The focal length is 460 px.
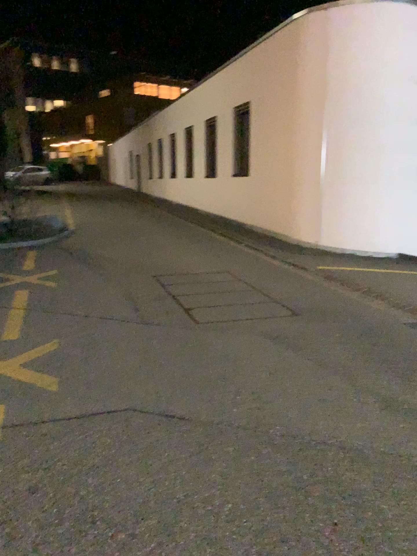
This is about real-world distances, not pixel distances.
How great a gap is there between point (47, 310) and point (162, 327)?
1.30m

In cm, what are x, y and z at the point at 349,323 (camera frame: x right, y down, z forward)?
(149, 54, 482)

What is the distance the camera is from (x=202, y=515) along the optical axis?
2066 mm

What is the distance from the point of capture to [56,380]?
330cm

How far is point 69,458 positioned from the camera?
2.44m

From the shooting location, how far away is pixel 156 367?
11.8ft

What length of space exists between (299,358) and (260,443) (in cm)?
132

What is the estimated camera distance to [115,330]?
4348 mm

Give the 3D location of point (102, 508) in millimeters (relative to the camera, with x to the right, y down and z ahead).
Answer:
(-478, 1071, 2090)

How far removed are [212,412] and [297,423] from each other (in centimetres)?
53

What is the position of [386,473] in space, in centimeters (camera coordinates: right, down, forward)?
(93, 105, 240)

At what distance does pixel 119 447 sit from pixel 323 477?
3.60 feet

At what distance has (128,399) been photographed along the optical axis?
307 centimetres

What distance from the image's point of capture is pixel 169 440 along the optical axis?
2.63m

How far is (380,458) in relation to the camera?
2.52 metres

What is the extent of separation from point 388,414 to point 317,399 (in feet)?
1.50

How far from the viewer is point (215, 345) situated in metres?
4.07

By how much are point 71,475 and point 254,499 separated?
2.99 ft
